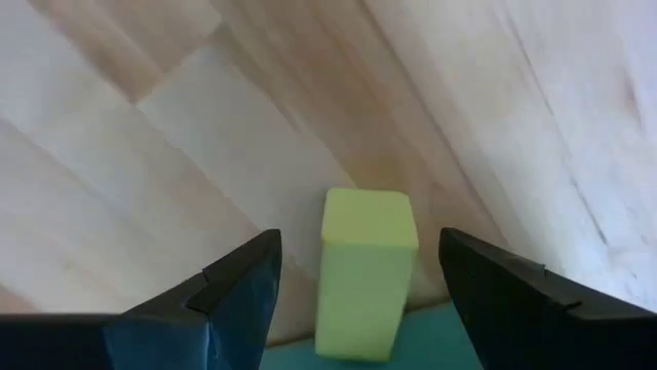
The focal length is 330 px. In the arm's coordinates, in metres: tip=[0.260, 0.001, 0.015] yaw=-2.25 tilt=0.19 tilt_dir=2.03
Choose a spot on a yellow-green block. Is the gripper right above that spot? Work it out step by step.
Yellow-green block: at (368, 269)
Where the gripper would land: (364, 242)
Gap right in the image ≈ 0.001 m
Gap up in the image ≈ 0.001 m
Image right, in the arm's axes = (cos(yaw), sin(yaw)) = (cos(-2.25), sin(-2.25)) = (-0.628, -0.778)
Image up, in the arm's axes = (-sin(yaw), cos(yaw)) = (0.778, -0.628)
Move = gap right × image right + gap up × image up = 0.001 × (-0.628, -0.778) + 0.001 × (0.778, -0.628) = (0.000, -0.001) m
Goal = tip + move = (0.260, 0.001) + (0.000, -0.001) = (0.260, 0.000) m
Length of the move = √(0.000² + (-0.001)²) = 0.001 m
Lined up (within 0.02 m)? 0.001 < 0.02, so yes
